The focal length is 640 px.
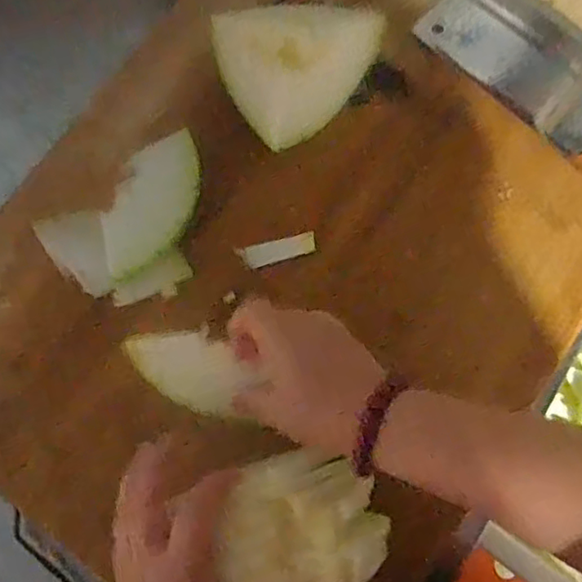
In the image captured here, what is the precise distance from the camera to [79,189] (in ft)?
1.675

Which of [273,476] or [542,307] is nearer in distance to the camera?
[273,476]

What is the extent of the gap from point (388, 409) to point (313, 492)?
7.4cm

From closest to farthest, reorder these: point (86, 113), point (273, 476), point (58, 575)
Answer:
point (273, 476)
point (58, 575)
point (86, 113)

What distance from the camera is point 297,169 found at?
1.673ft

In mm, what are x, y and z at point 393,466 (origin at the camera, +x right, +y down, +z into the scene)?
(59, 100, 374)

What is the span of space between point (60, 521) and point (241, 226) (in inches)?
10.18

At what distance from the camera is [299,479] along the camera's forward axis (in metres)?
0.404

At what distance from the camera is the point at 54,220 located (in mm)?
508

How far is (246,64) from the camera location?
496 mm

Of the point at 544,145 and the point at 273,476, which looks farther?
the point at 544,145

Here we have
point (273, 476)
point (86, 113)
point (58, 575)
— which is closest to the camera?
point (273, 476)

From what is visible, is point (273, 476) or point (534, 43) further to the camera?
point (534, 43)

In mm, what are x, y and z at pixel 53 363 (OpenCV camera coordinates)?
(-184, 56, 490)

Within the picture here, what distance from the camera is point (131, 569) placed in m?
0.388

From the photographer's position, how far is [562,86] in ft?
1.779

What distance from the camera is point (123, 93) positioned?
1.740 ft

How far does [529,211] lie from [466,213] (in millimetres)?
50

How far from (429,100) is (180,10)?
0.228m

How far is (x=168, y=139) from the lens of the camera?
0.522 meters

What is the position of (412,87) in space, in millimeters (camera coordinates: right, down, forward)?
(104, -174, 546)

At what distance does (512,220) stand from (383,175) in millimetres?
108

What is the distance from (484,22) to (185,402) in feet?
1.335
